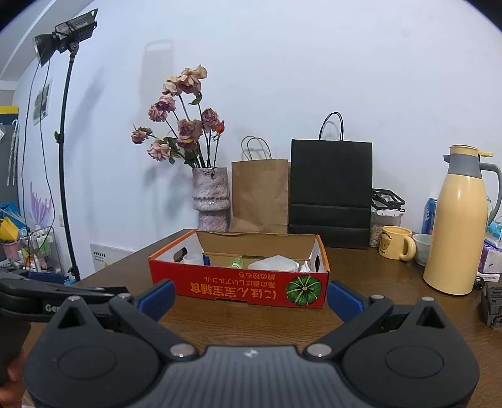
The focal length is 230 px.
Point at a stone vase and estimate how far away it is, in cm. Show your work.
Pixel: (211, 191)
Edge pixels: (193, 199), (229, 199)
Span in the image = 229 - 193 = 36 px
Actual span ~ 12.7 cm
Distance from the camera = focal length * actual span / span in the image = 230 * 12.7 / 36 = 81.1 cm
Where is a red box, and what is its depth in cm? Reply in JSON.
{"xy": [270, 288], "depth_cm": 38.3}
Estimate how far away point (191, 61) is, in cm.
80.3
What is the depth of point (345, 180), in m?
0.66
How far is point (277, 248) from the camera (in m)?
0.61
